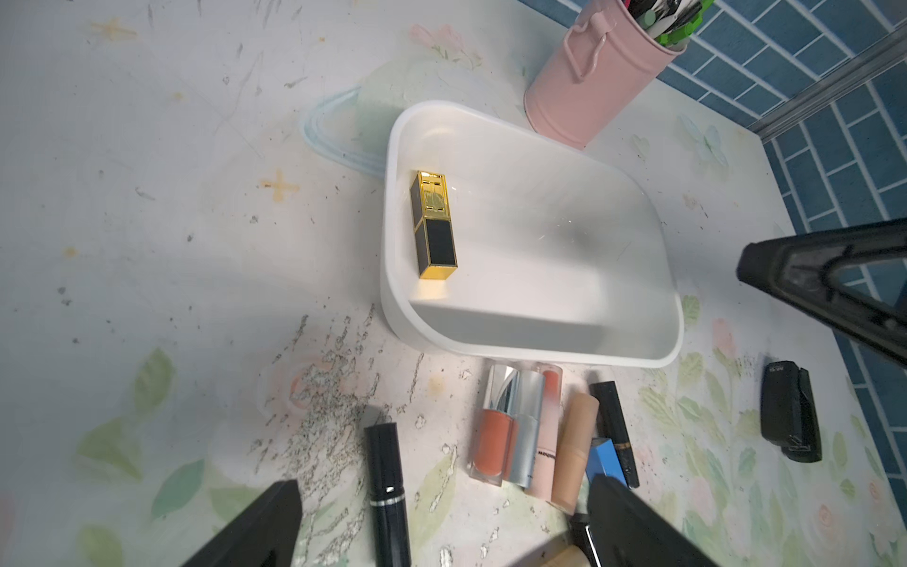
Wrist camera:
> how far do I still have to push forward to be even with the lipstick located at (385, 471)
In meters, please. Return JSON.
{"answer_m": 0.061}
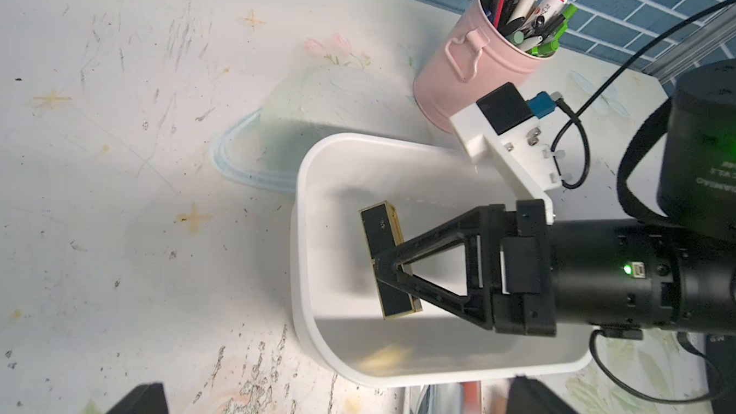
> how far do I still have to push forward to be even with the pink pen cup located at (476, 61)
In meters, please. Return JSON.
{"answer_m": 0.292}
